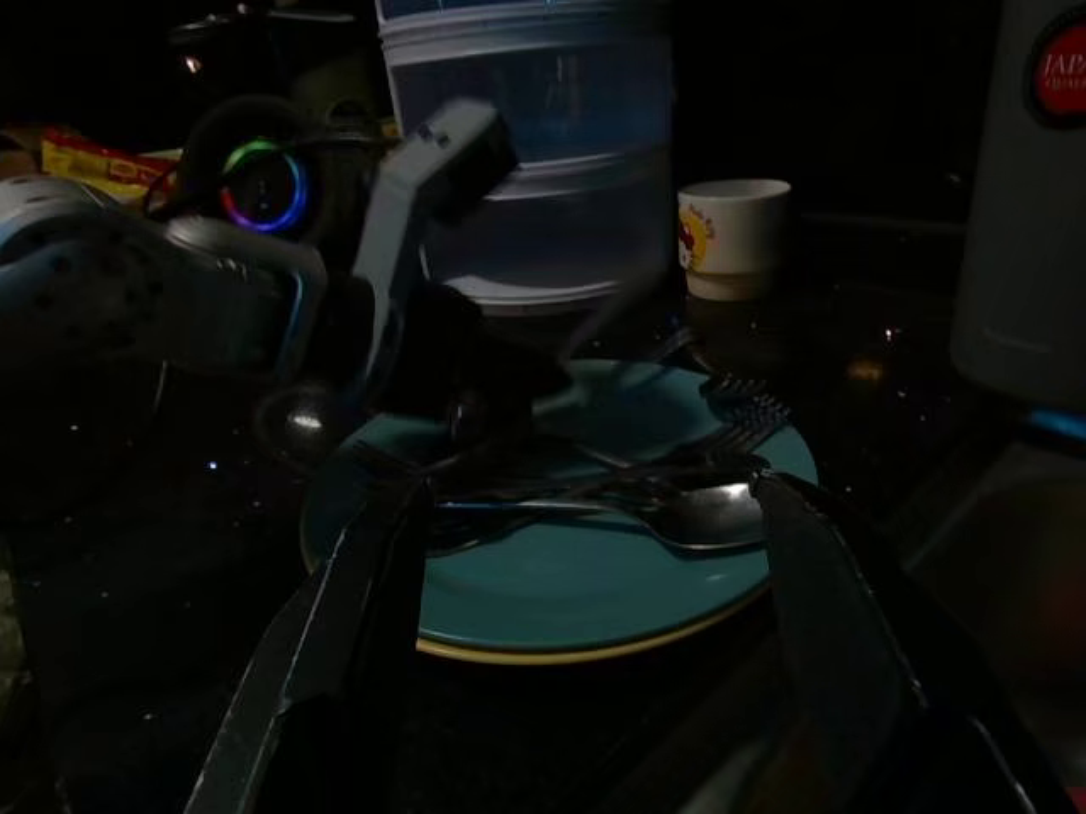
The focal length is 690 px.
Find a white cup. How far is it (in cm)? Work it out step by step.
Position in the image: (730, 219)
Edge pixels: (679, 239), (783, 239)
Size in the image = 783 - 679 = 104 px
Physical size ≈ 7.8 cm
Distance from the camera = focal length * physical size / size in the image = 690 * 7.8 / 104 = 51.8 cm
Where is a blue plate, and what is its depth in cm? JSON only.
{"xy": [570, 585], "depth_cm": 25.2}
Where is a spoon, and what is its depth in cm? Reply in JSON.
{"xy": [715, 518], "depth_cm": 25.8}
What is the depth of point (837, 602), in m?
0.08
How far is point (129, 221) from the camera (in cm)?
22.0
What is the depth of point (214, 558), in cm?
29.5
